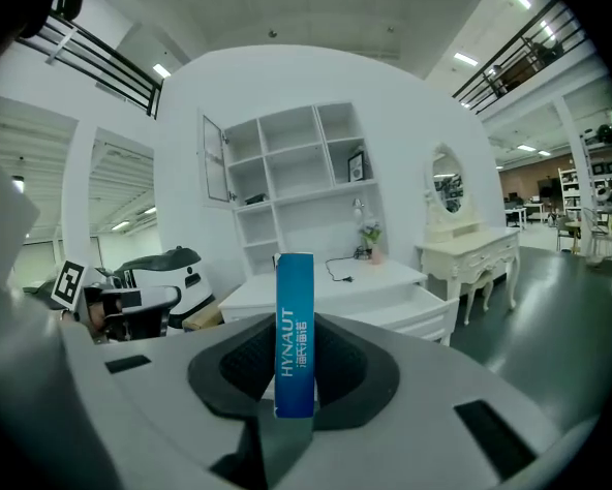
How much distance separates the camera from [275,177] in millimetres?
1148

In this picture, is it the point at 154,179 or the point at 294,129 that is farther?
the point at 154,179

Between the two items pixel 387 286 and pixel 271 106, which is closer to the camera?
pixel 387 286

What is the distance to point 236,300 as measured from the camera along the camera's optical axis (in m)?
0.734

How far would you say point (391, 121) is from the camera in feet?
3.370

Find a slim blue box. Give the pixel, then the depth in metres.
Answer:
(295, 324), 0.094 metres

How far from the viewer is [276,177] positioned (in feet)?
3.766

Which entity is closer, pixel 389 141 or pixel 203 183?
pixel 203 183

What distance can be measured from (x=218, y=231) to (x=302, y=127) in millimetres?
1132

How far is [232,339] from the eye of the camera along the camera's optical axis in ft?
0.222

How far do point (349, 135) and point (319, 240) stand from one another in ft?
2.845

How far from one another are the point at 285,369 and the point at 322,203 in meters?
1.161

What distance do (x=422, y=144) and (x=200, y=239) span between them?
219.4cm

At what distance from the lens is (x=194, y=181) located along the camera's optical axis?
3.945 feet

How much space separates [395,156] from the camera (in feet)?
3.541

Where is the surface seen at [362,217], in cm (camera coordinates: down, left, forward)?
(-16.1, -33.8, 90.2)

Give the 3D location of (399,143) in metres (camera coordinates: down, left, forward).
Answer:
(-0.836, -0.796, 1.057)

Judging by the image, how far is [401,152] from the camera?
106.9 cm
